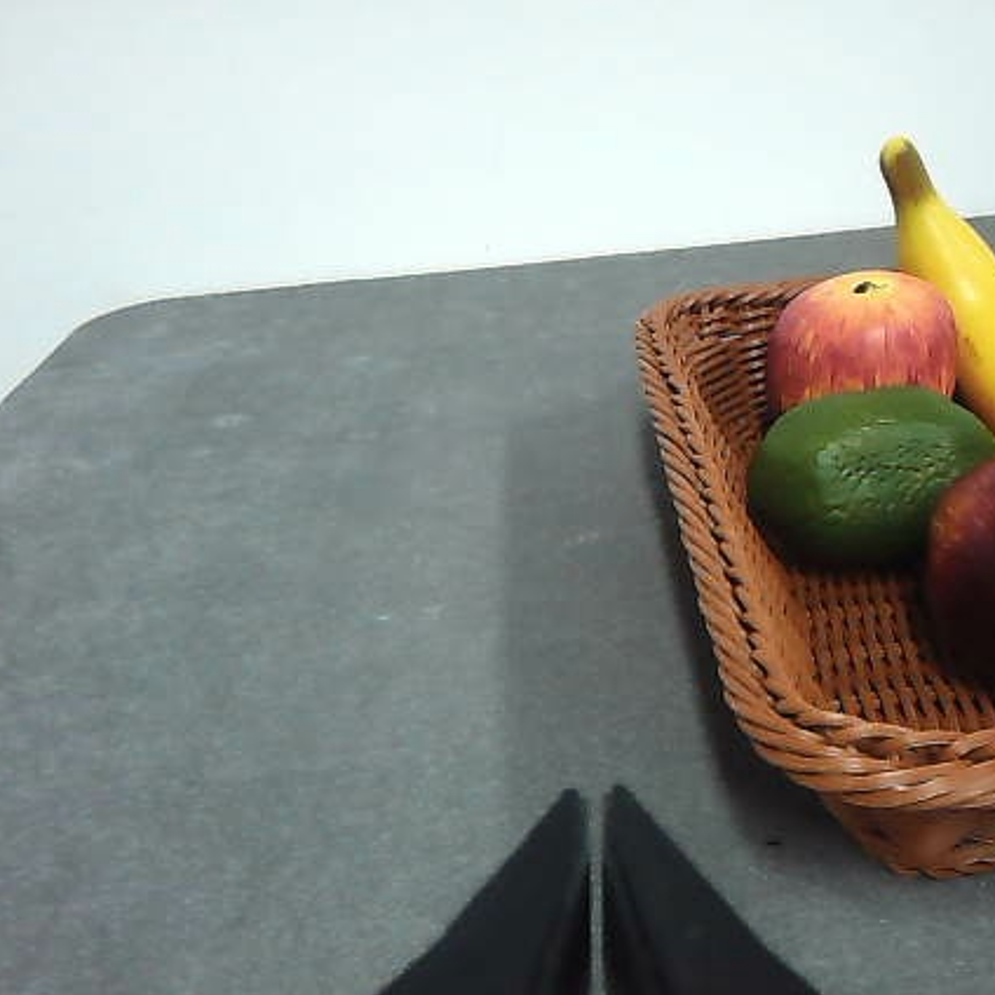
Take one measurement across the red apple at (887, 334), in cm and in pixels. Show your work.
True size: about 6.4 cm
Edge pixels: (769, 345), (956, 329)
Apparent size = sqrt((956 - 769)^2 + (345 - 329)^2) = 188 px
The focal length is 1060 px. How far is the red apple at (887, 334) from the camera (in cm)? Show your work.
Depth = focal length * true size / apparent size = 1060 * 6.4 / 188 = 36.1 cm
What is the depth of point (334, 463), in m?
0.468
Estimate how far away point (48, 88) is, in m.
0.619
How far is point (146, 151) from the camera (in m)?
0.641
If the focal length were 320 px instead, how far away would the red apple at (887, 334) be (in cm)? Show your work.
Depth = focal length * true size / apparent size = 320 * 6.4 / 188 = 10.9 cm
